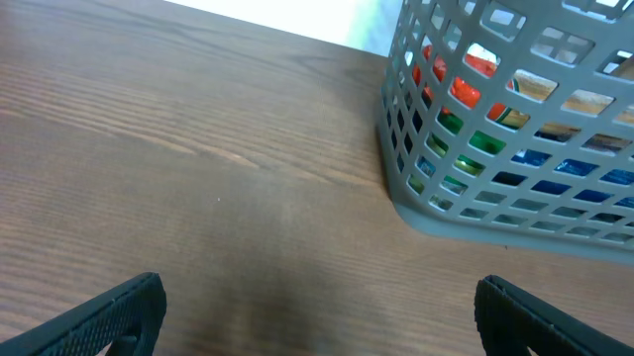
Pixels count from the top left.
### Depth comparison between the surface at (x=404, y=226) and the surface at (x=428, y=109): which is farther?
the surface at (x=404, y=226)

### Depth comparison between the surface at (x=485, y=186) and the surface at (x=409, y=60): which is farther?
the surface at (x=409, y=60)

### Depth comparison between the surface at (x=249, y=129) and the surface at (x=448, y=291): which is farther?
the surface at (x=249, y=129)

### Depth reading at the surface at (x=475, y=207) (mm)?
261 millimeters

